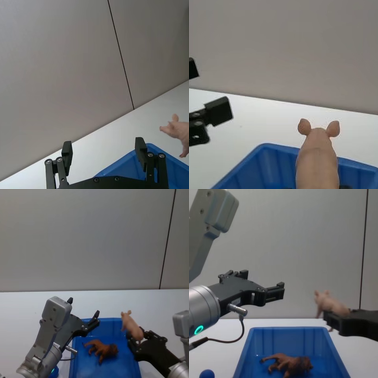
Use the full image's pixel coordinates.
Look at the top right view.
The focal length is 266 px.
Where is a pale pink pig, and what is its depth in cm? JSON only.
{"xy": [316, 181], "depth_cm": 15.2}
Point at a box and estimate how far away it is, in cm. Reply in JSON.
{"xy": [276, 169], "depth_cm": 39.3}
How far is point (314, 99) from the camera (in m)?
0.640
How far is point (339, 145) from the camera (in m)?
0.491
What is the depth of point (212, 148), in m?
0.519
